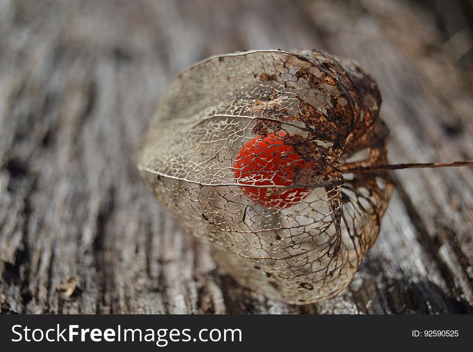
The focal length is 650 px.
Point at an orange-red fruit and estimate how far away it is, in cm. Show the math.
Location: (269, 171)
Endpoints: (251, 138), (289, 205)
Size in pixels = √((289 - 251)² + (205 - 138)²) = 77 px
Actual size ≈ 1.3 cm
Depth = focal length × actual size / size in pixels = 650 × 1.3 / 77 = 11.0 cm
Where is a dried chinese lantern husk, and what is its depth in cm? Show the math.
Location: (313, 132)
Endpoints: (201, 63), (351, 278)
Size in pixels = √((351 - 201)² + (278 - 63)²) = 262 px
Actual size ≈ 4.7 cm
Depth = focal length × actual size / size in pixels = 650 × 4.7 / 262 = 11.7 cm
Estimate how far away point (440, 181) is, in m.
0.14
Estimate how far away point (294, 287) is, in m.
0.12
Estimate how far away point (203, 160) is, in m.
0.12
